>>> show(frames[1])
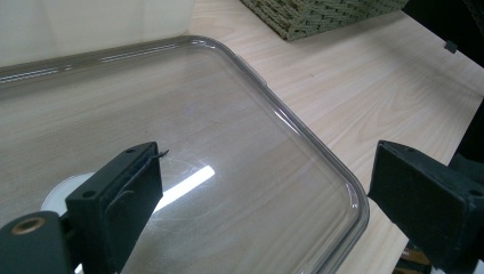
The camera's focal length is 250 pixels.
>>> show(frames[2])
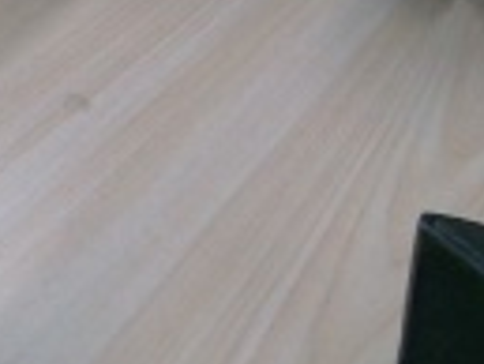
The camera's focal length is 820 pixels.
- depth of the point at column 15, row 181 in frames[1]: 4.7 in.
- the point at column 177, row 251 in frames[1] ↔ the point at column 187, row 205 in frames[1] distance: 1.0 in.
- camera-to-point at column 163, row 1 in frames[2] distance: 8.8 in.
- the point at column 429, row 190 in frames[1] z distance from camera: 2.7 in.
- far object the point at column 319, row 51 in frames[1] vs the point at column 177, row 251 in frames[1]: The point at column 319, row 51 in frames[1].
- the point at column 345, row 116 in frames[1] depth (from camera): 9.1 in.
